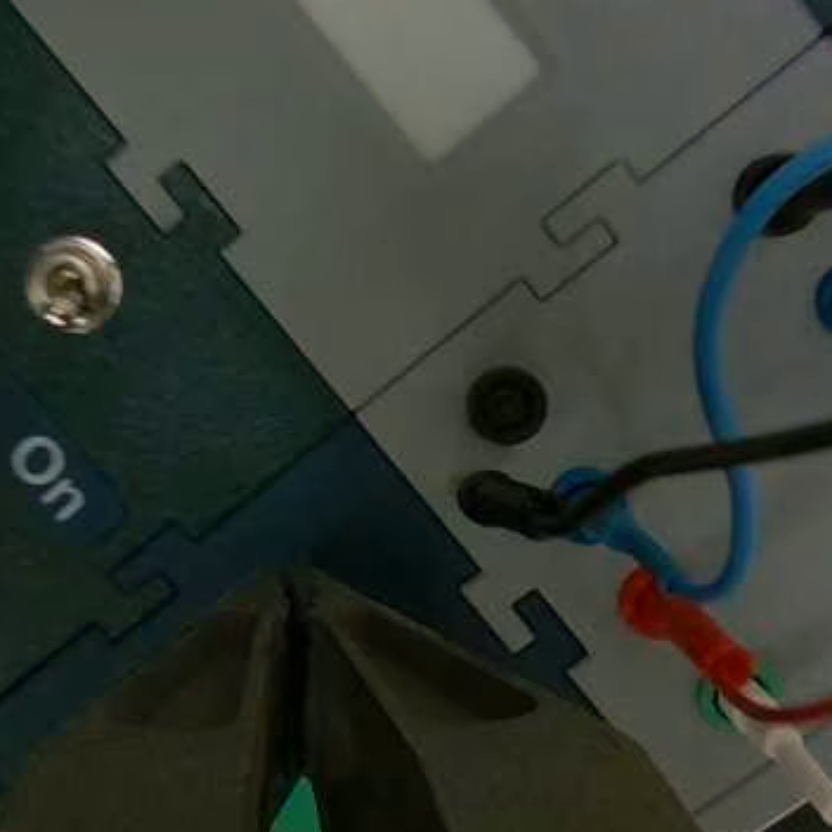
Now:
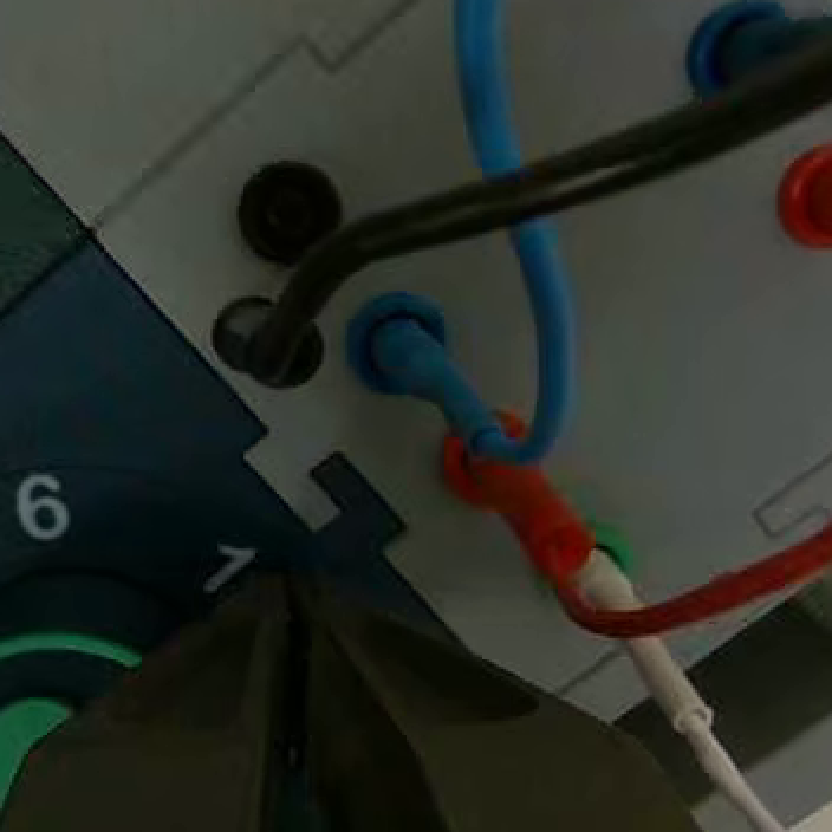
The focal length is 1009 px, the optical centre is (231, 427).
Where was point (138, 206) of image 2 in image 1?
[391, 396]
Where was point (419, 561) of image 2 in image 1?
[600, 682]
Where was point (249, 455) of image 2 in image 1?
[464, 589]
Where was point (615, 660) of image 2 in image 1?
[766, 772]
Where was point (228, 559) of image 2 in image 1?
hidden
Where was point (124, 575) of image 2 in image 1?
hidden
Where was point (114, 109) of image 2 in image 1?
[377, 326]
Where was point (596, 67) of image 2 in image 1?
[745, 303]
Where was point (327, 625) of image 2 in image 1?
on the gripper
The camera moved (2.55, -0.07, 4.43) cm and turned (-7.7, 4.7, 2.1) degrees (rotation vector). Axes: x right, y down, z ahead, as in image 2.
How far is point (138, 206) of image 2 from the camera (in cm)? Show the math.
Same point in image 1: (391, 396)
Lens distortion: small
Corrected for the turn = (391, 396) rotated by (7.7, -4.7, -2.1) degrees = (305, 255)
Shift in x = 305 - 138 = 167 px
Pixels from centre = 305 - 231 = 74 px
Depth = (focal length * move right - pixels from centre * move ahead) / shift = (1009 * 2.55 - 74 * 4.43) / 167 = (2572.95 - 327.82) / 167 = 2245.13 / 167 = 13.4 cm
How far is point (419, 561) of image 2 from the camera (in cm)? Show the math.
Same point in image 1: (600, 682)
Lens distortion: small
Corrected for the turn = (600, 682) rotated by (7.7, -4.7, -2.1) degrees = (507, 526)
Shift in x = 507 - 419 = 88 px
Pixels from centre = 507 - 231 = 276 px
Depth = (focal length * move right - pixels from centre * move ahead) / shift = (1009 * 2.55 - 276 * 4.43) / 88 = (2572.95 - 1222.68) / 88 = 1350.27 / 88 = 15.3 cm
